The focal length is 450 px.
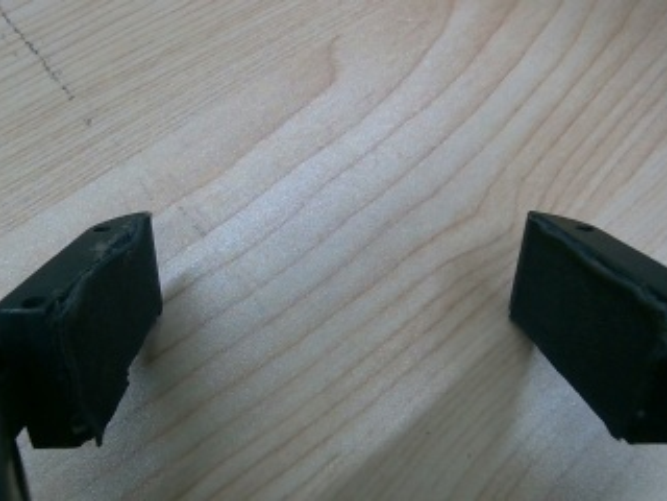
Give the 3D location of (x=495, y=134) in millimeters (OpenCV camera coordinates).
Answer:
(43, -31, 123)

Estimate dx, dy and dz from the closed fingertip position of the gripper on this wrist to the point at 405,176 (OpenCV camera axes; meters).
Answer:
(0.015, -0.021, 0.004)

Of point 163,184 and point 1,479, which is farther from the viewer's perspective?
point 163,184

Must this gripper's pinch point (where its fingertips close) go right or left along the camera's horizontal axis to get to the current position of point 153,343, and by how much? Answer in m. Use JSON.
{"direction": "left", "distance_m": 0.042}

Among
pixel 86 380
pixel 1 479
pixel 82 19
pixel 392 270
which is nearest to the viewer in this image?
pixel 1 479

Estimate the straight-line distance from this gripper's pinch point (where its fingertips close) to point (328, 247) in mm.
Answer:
8

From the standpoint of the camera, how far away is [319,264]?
105 mm

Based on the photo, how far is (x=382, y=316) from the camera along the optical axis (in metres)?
0.100

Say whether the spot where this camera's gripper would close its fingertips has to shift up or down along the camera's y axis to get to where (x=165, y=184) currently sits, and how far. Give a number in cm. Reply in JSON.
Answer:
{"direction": "up", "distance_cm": 1.8}

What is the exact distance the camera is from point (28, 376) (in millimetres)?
59

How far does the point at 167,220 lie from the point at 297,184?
0.033m

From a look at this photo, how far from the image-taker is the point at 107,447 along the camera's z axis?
8.6 centimetres

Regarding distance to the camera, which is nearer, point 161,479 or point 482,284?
point 161,479

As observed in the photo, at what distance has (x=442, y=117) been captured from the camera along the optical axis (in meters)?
0.125

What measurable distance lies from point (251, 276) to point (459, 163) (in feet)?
0.199

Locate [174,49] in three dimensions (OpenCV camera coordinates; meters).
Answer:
(-0.047, -0.059, 0.129)

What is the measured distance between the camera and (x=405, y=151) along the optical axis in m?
0.119

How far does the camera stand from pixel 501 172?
0.118 meters

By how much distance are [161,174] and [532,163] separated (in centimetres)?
9.5

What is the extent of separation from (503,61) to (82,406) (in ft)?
0.447

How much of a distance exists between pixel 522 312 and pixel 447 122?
0.056 metres

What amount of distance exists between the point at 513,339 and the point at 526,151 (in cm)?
5.1

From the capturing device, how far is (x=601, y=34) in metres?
0.142

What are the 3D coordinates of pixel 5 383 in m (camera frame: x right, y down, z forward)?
(-0.044, 0.018, 0.058)

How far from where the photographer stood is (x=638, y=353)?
6.3cm

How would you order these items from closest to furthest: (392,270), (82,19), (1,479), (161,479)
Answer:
(1,479) → (161,479) → (392,270) → (82,19)
